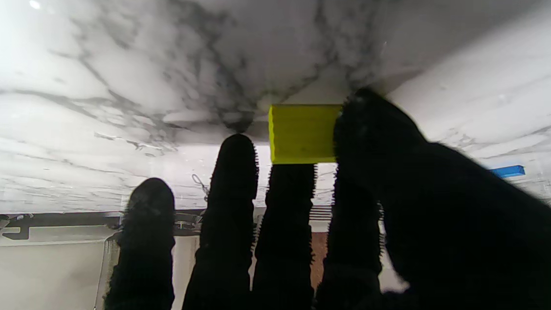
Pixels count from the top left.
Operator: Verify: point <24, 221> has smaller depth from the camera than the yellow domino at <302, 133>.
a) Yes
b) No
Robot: b
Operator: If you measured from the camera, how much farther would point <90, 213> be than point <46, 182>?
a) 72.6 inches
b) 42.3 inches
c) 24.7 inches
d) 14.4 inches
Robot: d
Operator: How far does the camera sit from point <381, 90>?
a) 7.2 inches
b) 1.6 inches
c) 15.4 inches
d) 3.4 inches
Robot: d
